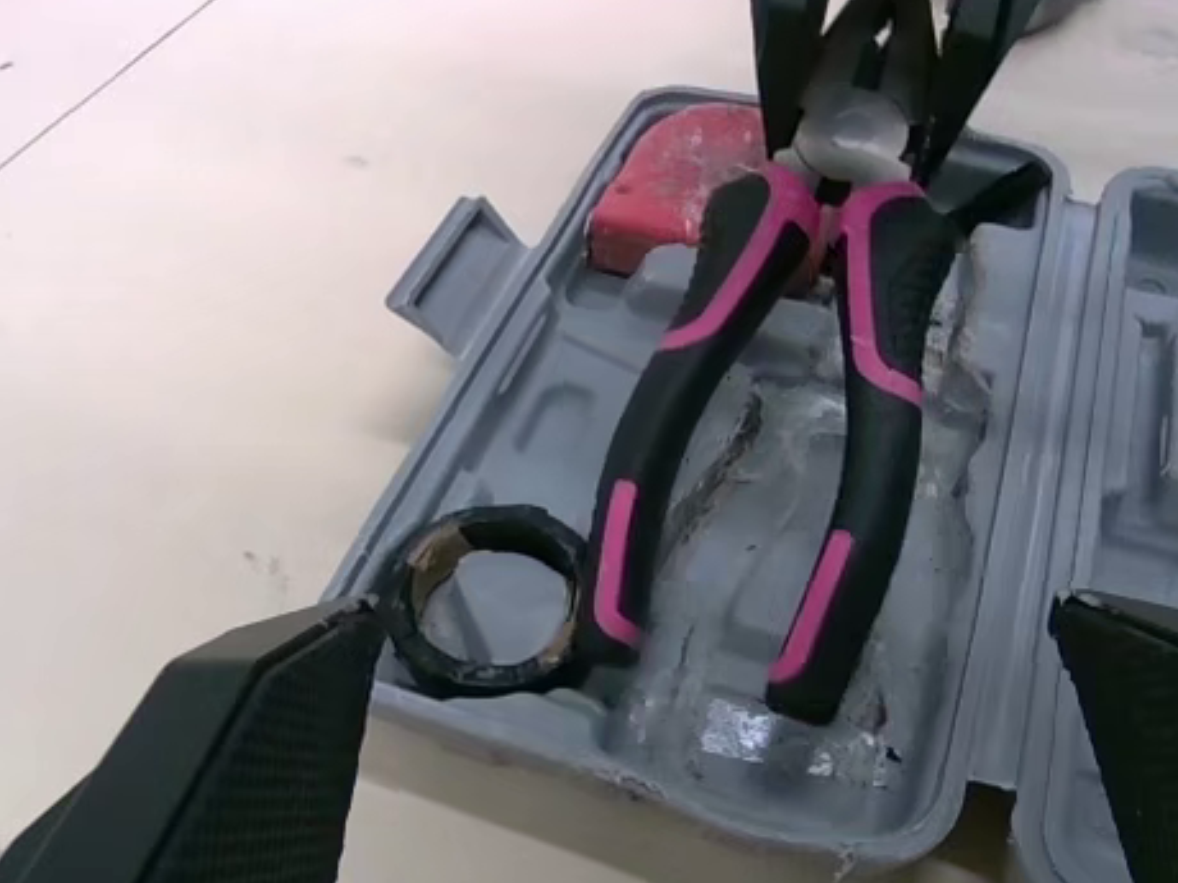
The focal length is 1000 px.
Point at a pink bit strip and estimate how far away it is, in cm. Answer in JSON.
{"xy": [836, 554], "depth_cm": 16.6}
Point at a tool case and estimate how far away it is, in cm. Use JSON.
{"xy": [1166, 359], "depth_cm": 23.0}
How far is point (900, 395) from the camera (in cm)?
17.5
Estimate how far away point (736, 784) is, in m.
0.19
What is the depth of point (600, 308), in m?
0.26
